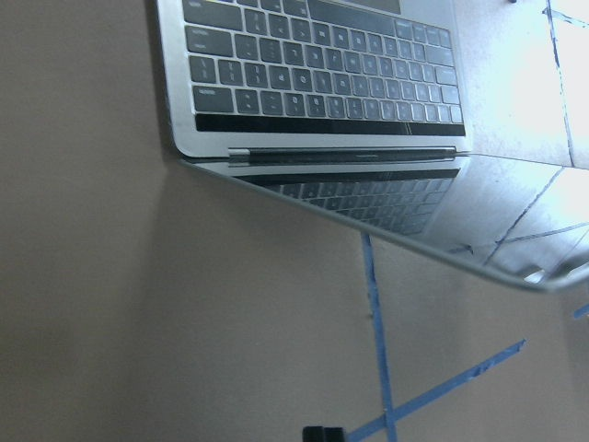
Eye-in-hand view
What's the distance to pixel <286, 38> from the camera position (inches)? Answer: 12.0 in
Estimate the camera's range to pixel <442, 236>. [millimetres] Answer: 127 mm
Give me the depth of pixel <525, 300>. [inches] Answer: 18.6 in
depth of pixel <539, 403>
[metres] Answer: 0.472 m
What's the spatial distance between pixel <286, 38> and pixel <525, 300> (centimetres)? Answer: 38.1 cm
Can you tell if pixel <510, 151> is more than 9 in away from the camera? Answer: Yes
